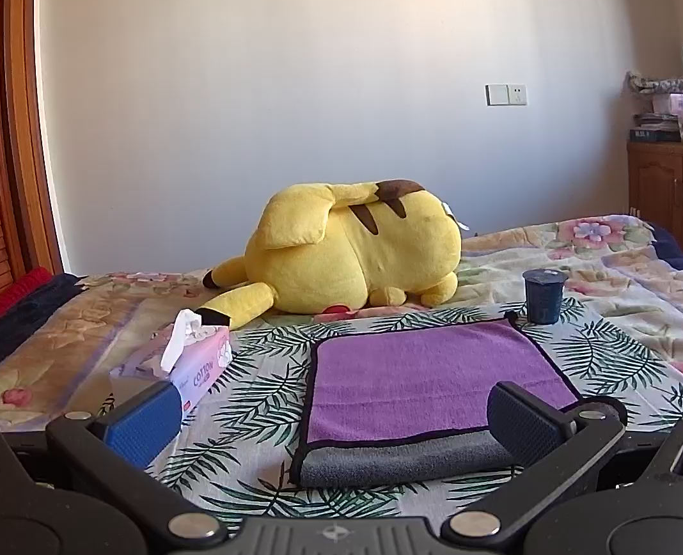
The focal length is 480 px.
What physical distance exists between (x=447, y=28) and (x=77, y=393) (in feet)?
5.69

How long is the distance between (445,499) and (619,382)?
267 mm

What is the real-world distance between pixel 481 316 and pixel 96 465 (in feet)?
2.20

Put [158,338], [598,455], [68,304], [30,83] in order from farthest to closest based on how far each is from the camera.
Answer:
[30,83] → [68,304] → [158,338] → [598,455]

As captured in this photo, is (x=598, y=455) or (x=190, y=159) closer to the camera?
(x=598, y=455)

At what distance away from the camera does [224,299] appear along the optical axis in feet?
2.42

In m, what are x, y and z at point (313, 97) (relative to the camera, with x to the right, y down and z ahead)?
(-0.107, -0.677, 1.704)

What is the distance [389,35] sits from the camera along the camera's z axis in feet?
5.39

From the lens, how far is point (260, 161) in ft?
5.80

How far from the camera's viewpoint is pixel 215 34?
5.312 ft

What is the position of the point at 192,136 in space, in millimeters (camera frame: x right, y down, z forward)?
(-577, -547, 1731)

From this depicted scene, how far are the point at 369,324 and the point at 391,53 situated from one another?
1342 millimetres

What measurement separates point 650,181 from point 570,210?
38.0 cm

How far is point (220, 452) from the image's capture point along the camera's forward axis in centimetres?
40.6

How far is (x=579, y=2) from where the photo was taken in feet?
5.21

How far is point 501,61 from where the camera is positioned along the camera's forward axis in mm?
1670

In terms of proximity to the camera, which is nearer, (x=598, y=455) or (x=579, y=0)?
(x=598, y=455)

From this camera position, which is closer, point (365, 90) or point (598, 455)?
point (598, 455)

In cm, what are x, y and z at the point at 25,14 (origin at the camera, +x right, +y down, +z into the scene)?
(-132.3, -110.1, 143.5)

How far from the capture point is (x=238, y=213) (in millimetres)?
1823

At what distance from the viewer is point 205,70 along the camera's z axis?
5.437ft

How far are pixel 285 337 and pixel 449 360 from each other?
0.24 m

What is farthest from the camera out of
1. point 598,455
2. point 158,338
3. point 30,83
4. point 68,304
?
point 30,83
